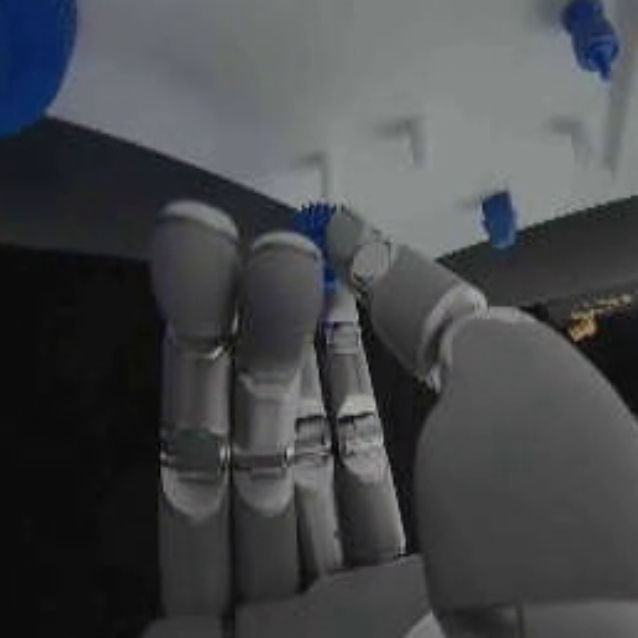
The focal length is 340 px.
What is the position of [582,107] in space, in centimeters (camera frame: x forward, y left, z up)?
(10.3, -10.6, 7.8)

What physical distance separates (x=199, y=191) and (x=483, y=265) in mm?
278

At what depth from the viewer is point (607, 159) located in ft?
0.43

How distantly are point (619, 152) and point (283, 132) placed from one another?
163 millimetres

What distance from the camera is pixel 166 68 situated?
91mm

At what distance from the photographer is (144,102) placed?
0.331 feet

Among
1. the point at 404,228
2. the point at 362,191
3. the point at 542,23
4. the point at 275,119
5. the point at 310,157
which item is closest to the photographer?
the point at 542,23

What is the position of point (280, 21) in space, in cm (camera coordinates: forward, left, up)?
(8.3, 1.4, 6.7)

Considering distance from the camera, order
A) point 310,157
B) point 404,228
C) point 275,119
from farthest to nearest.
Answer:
point 404,228, point 310,157, point 275,119

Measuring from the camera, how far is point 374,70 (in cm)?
10.0

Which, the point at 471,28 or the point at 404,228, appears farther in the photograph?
the point at 404,228

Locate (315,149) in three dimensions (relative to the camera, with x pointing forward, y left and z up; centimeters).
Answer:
(13.7, 0.3, 5.8)

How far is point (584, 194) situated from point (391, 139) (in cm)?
14.5

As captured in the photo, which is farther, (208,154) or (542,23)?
(208,154)

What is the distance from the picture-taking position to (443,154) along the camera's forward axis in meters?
0.14

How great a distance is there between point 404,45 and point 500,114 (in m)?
0.06

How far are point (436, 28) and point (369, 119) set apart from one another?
0.139 ft

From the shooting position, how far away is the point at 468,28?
0.08 m

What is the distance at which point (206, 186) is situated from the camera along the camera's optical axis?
166mm

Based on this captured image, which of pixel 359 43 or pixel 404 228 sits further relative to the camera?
pixel 404 228

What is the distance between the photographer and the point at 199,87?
101mm

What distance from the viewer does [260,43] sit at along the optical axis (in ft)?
0.29

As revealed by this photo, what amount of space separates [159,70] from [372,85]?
0.07 meters
